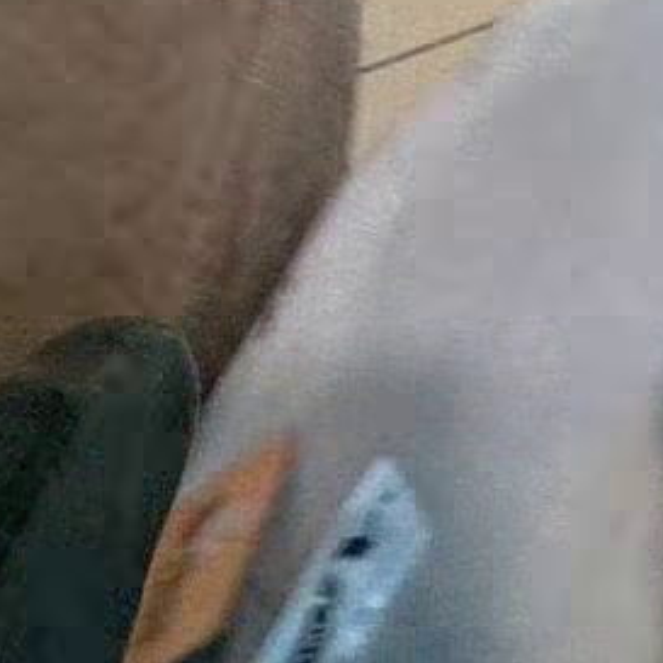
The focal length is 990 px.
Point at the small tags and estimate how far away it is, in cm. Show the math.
Location: (309, 579)
Endpoints: (306, 565), (388, 612)
Apparent size = sqrt((388 - 306)**2 + (612 - 565)**2) = 95 px
Real size ~ 1.1 cm
Distance from the camera = focal length * real size / apparent size = 990 * 1.1 / 95 = 11.5 cm
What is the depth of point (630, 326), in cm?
13.9
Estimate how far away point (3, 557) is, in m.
0.063
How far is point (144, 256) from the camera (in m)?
0.137
